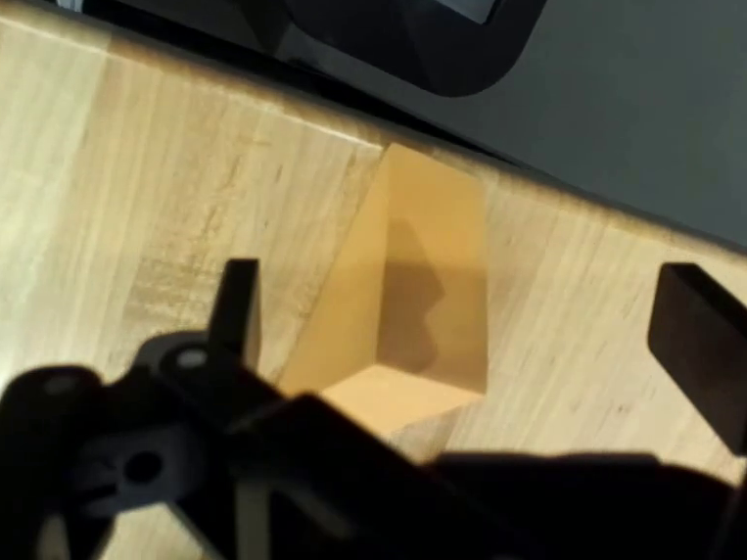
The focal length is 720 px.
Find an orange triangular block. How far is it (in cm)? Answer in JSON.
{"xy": [389, 355], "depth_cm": 19.1}
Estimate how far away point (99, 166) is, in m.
0.205
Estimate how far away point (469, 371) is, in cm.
20.0
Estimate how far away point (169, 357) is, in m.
0.114
